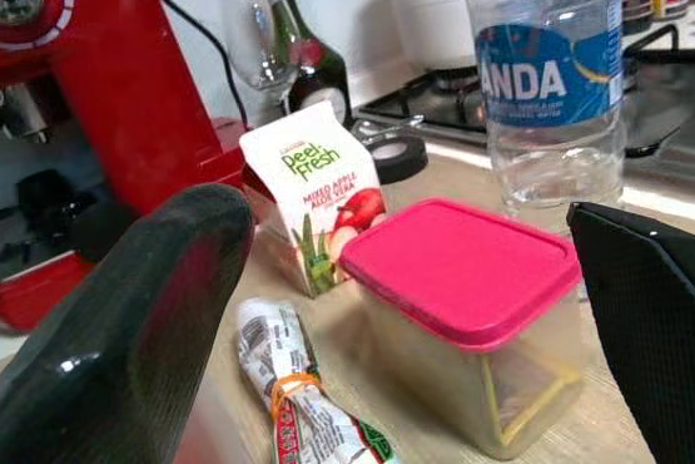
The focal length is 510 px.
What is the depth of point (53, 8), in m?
0.355
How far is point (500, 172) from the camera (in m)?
0.240
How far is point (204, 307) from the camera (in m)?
0.078
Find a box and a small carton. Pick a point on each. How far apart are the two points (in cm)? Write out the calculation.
Box: pixel (468, 291), depth ~ 18.1 cm
Small carton: pixel (313, 193), depth ~ 30.2 cm
Offset across the image ~ 7.3 cm
Depth offset = 30.2 - 18.1 = 12.1 cm
Straight-line distance = sqrt(offset across the image**2 + depth offset**2) = sqrt(7.3**2 + 12.1**2) = 14.1 cm
